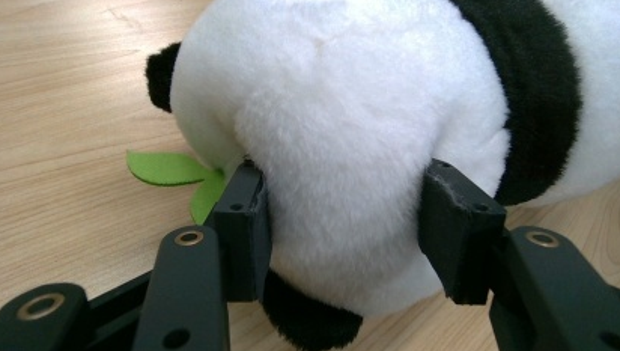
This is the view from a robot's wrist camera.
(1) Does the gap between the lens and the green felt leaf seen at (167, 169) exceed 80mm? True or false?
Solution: True
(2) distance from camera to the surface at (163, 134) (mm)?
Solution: 181mm
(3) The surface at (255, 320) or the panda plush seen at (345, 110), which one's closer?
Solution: The panda plush seen at (345, 110)
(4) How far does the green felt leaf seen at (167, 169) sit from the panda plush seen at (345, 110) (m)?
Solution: 0.113m
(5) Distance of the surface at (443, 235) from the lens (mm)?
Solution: 76mm
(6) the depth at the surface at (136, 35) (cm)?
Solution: 22.2cm
